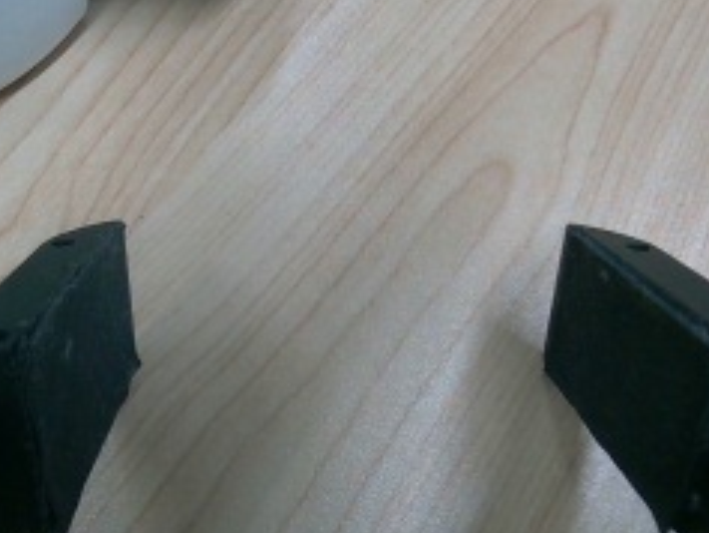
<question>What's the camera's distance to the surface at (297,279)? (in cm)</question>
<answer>approx. 11.0cm</answer>
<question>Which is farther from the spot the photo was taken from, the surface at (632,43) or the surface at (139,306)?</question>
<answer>the surface at (632,43)</answer>
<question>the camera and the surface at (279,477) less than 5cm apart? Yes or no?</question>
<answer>no</answer>
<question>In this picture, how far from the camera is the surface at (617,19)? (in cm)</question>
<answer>approx. 14.6cm</answer>
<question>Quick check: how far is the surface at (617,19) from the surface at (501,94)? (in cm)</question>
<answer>approx. 3.5cm</answer>
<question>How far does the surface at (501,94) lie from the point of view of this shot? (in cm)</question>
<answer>approx. 13.3cm</answer>
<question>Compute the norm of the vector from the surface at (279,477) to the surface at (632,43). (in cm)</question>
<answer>approx. 11.5cm</answer>
